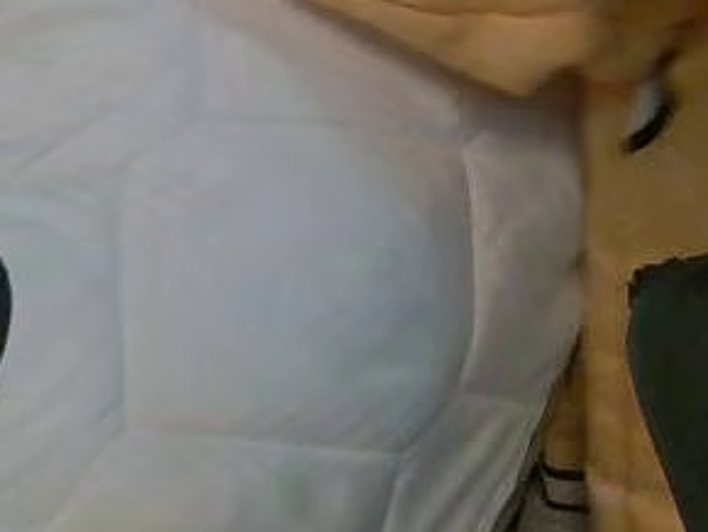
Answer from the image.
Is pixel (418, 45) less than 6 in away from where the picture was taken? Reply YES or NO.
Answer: NO.
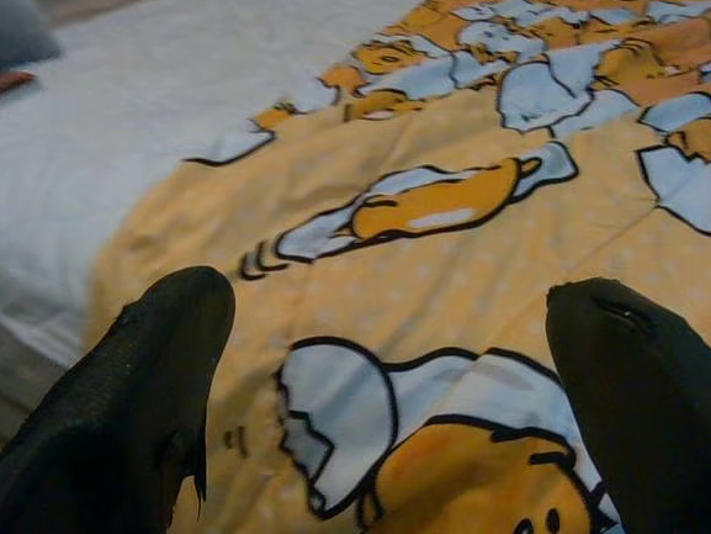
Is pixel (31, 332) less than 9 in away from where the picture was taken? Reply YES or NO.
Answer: NO.
